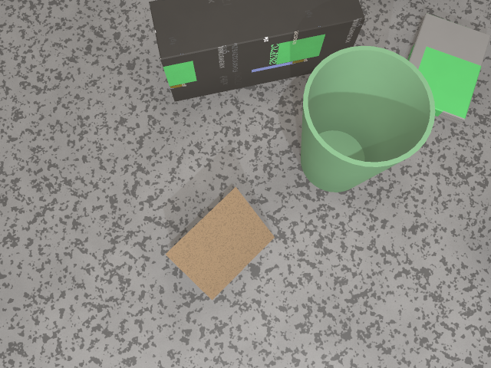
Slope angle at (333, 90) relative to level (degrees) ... 84
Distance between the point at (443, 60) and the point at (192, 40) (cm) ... 22.1
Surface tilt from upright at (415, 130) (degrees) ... 6
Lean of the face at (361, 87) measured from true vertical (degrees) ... 7
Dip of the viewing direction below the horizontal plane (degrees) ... 75
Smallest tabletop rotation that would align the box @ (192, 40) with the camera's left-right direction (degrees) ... 13
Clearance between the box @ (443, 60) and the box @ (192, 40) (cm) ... 5.0
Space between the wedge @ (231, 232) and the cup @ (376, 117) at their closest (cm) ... 5.2
